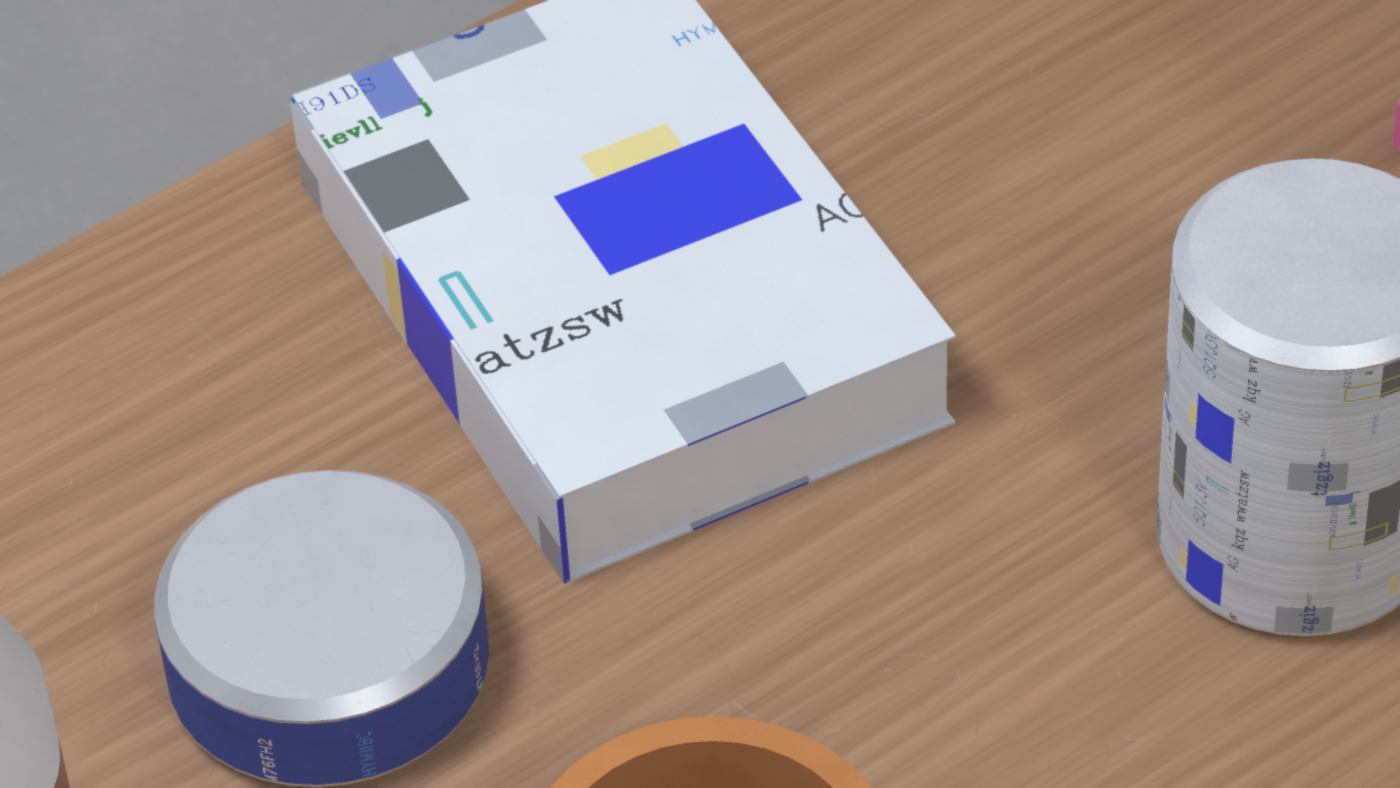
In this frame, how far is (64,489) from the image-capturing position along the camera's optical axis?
1222mm

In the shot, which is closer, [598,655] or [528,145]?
[598,655]

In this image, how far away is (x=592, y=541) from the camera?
1189 mm

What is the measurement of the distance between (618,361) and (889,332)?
0.07 metres

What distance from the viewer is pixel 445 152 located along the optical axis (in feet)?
4.12

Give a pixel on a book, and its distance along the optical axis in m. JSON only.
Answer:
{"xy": [621, 270], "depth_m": 1.222}

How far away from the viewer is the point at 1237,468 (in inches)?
44.37

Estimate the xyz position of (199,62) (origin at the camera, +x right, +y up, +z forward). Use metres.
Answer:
(-0.289, 0.192, 2.574)

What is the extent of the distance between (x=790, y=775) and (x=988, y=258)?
22.7 centimetres

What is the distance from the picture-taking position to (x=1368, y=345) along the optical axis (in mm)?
1091

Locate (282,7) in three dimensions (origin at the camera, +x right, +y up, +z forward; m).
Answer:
(-0.244, 0.226, 2.603)

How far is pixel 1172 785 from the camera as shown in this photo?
1.14m

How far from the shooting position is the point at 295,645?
3.726 ft

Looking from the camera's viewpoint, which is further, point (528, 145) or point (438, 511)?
point (528, 145)

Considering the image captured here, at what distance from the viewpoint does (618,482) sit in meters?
1.18

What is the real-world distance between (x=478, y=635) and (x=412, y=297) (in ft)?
0.40

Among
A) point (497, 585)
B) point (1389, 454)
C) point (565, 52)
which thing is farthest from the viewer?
point (565, 52)

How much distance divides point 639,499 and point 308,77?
1.41 metres
